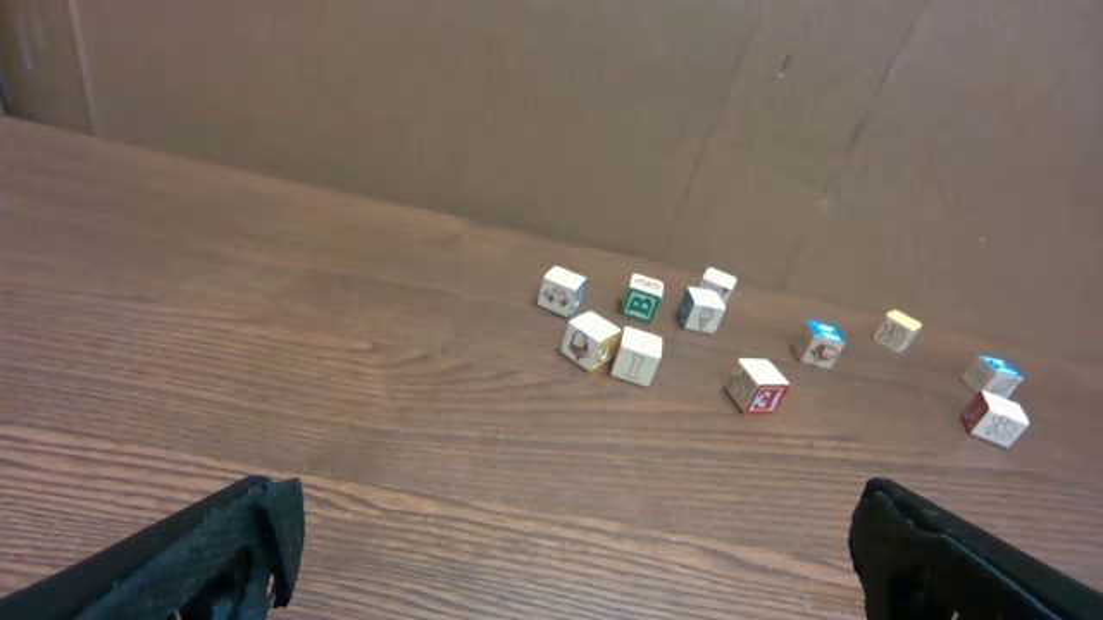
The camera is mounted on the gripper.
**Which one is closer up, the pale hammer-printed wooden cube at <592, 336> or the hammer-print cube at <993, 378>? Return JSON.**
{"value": "pale hammer-printed wooden cube"}

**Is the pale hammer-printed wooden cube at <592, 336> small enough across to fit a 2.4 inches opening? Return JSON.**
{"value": true}

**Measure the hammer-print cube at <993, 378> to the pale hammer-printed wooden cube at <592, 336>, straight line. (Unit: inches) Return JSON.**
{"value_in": 16.0}

